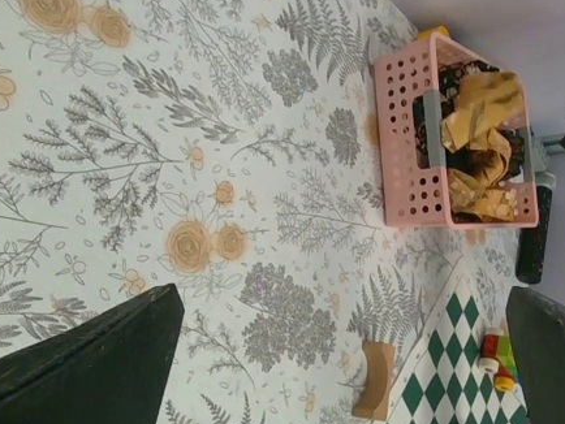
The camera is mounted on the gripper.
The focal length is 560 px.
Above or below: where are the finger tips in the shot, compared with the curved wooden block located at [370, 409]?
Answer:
The finger tips appear above the curved wooden block located at [370, 409] in the shot.
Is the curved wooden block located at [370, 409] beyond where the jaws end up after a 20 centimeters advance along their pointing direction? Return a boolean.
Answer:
False
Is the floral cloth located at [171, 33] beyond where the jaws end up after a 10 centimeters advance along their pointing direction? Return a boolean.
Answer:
True
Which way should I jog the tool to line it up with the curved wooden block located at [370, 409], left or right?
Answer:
With respect to the fingers, the curved wooden block located at [370, 409] is located on the right.
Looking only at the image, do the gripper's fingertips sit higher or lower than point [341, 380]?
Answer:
The gripper's fingertips are higher in the image.
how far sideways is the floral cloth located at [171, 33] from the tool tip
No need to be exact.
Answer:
The sideways correction needed to align the end effector with the floral cloth located at [171, 33] is 13 centimeters left.
